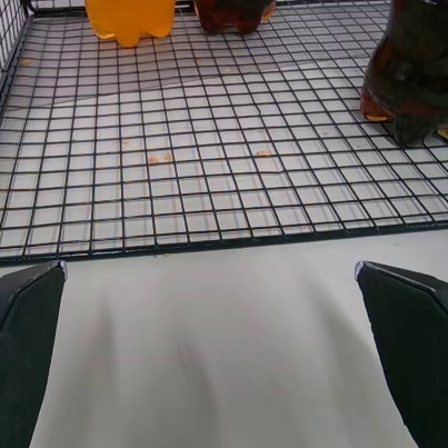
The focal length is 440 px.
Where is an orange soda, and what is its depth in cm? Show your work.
Position in the image: (123, 13)
Edges: (88, 16), (173, 16)
Span in pixels = 173 − 88 = 85 px
Real span ≈ 5.6 cm
Depth = focal length × real span / span in pixels = 440 × 5.6 / 85 = 29.0 cm
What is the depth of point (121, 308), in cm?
15.5
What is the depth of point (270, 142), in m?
0.22
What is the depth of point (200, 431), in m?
0.12
